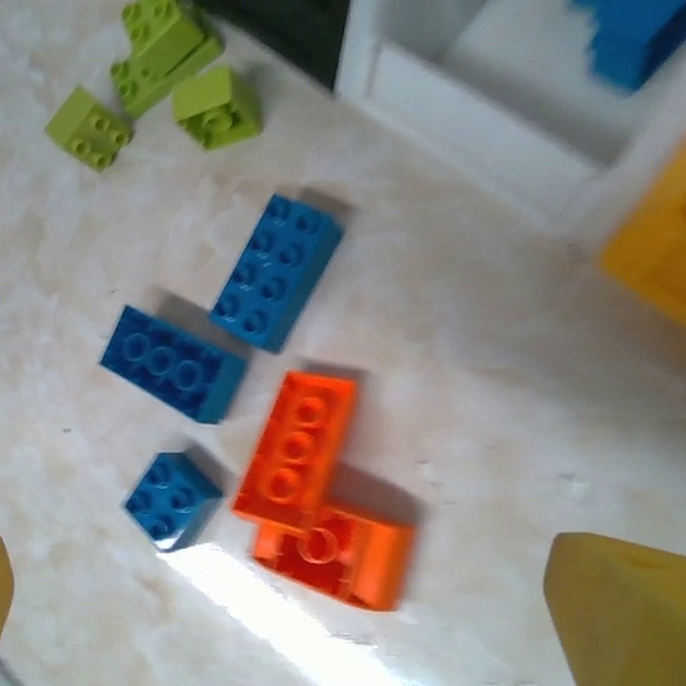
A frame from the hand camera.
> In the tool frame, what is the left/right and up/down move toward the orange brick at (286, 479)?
0.004 metres right, 0.067 metres down
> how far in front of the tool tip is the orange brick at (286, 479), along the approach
0.105 metres
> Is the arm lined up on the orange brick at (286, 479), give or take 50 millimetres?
nope
